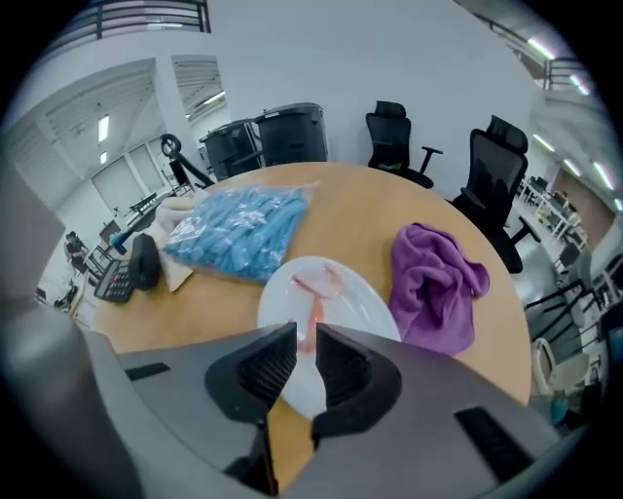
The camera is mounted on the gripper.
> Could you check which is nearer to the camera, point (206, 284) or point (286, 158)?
point (206, 284)
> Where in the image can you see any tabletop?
(195, 313)
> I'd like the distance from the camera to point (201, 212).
9.6 inches
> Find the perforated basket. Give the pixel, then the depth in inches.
I can't see the perforated basket here.
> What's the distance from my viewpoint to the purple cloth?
4.9 inches
